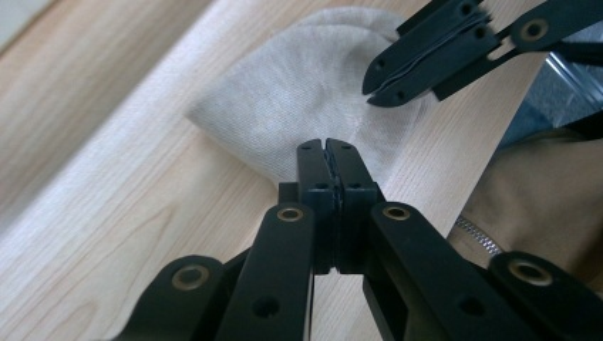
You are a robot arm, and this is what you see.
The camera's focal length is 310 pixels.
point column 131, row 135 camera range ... 13.2 centimeters
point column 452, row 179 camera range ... 17.3 centimeters
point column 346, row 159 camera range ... 8.3 centimeters
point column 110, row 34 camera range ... 13.2 centimeters
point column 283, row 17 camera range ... 15.3 centimeters
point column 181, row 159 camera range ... 13.7 centimeters
